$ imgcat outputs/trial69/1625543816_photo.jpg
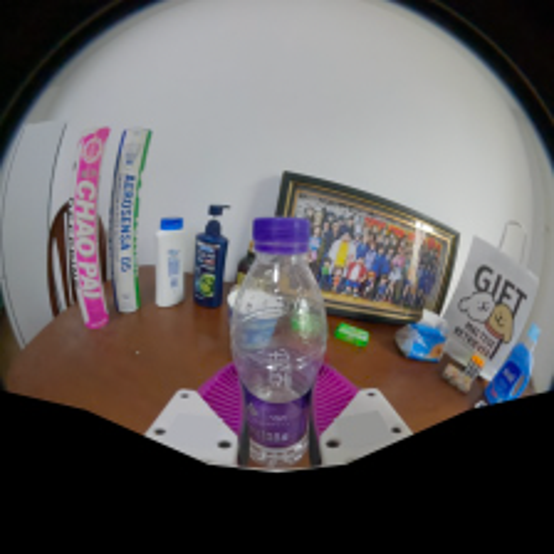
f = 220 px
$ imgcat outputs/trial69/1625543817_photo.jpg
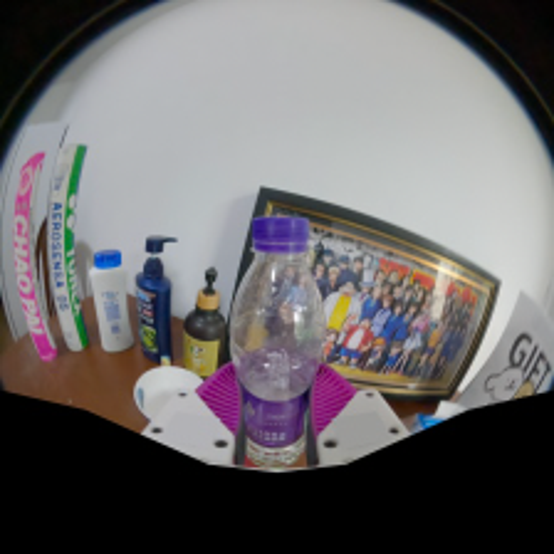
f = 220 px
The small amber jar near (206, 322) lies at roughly 31.5 centimetres from the camera.
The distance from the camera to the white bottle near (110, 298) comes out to 28.7 centimetres.
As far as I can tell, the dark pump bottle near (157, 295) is 29.8 centimetres from the camera.
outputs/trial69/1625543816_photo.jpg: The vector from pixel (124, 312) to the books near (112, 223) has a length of 19.5 centimetres.
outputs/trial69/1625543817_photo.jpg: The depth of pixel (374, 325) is 36.8 centimetres.
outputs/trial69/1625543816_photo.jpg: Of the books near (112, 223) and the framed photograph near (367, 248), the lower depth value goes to the books.
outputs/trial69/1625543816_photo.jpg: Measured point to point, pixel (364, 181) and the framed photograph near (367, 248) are 19.7 centimetres apart.
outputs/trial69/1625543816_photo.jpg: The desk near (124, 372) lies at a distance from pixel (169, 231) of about 28.7 centimetres.
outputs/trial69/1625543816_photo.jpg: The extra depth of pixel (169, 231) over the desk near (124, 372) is 14.6 centimetres.
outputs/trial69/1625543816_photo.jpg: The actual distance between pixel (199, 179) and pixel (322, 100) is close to 43.4 centimetres.
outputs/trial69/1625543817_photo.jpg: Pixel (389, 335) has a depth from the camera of 36.7 centimetres.
